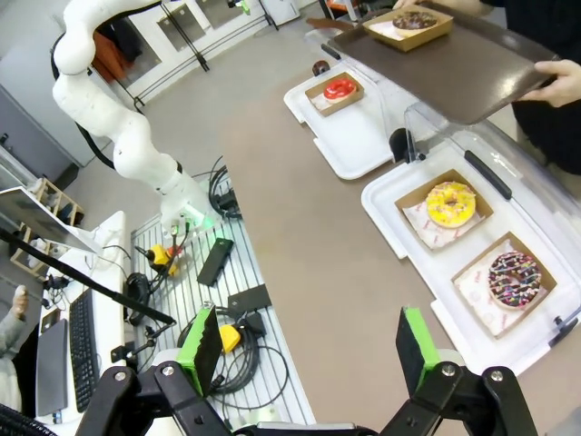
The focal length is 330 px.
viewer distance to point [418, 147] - 0.61 meters.
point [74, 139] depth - 3.74 meters.
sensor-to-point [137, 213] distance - 2.72 meters.
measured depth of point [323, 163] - 0.78 meters.
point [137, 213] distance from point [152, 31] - 2.44 meters.
